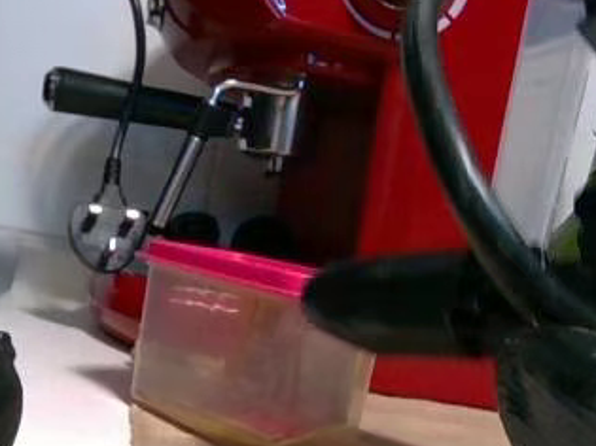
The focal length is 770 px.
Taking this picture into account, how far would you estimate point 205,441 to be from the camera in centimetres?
27.4

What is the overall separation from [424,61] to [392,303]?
10.4 centimetres

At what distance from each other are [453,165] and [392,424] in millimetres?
273

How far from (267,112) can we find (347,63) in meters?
0.072

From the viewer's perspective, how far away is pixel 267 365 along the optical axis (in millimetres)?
296

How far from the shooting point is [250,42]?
1.473 feet

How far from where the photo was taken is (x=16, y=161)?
2.029 ft

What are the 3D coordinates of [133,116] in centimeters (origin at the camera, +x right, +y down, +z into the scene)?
(-10.9, -7.0, 50.2)

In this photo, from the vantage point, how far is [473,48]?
0.444 m

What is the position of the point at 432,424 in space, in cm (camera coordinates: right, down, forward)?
(6.6, 10.1, 38.2)

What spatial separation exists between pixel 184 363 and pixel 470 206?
8.56 inches

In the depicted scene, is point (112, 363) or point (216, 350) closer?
point (216, 350)

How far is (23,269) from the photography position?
616mm

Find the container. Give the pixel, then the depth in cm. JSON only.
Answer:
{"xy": [245, 371], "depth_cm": 29.8}

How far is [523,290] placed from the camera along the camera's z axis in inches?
4.48

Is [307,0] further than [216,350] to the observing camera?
Yes

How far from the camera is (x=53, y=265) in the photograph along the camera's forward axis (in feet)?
2.024
